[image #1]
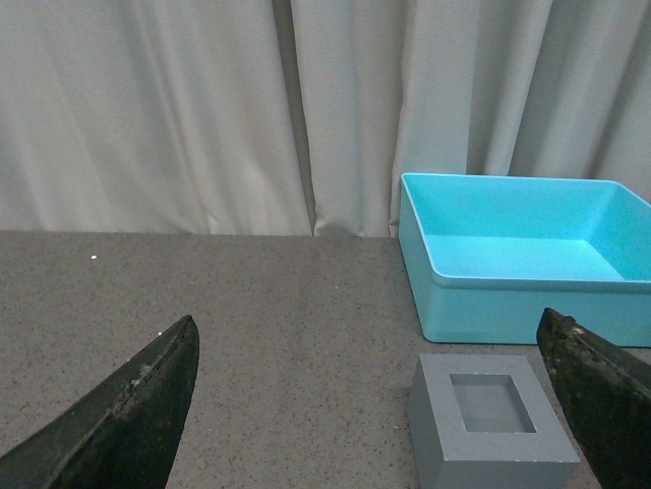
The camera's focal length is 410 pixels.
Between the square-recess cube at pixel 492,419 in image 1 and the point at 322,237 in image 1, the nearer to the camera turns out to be the square-recess cube at pixel 492,419 in image 1.
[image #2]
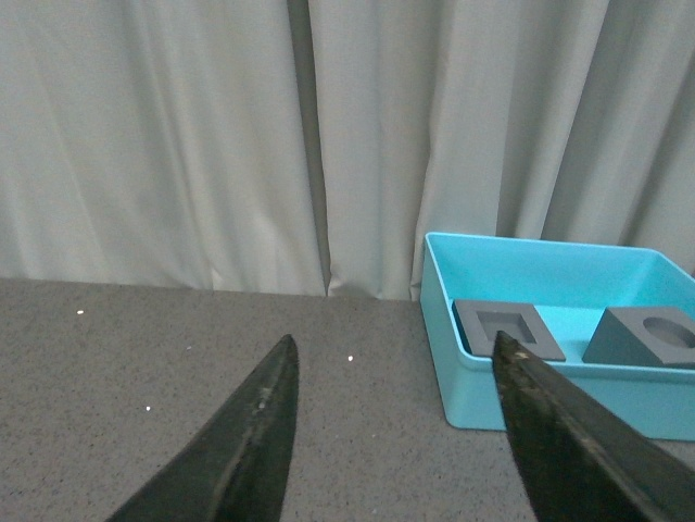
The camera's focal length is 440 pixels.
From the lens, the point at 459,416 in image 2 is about 418 mm away.
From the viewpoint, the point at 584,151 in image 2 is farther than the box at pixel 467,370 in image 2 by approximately 169 mm.
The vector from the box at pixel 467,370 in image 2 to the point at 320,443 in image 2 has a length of 152 mm.
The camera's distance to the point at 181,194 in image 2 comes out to 544 mm.
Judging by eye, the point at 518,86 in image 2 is 490 mm from the camera.
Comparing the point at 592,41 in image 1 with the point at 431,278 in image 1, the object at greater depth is the point at 592,41 in image 1.
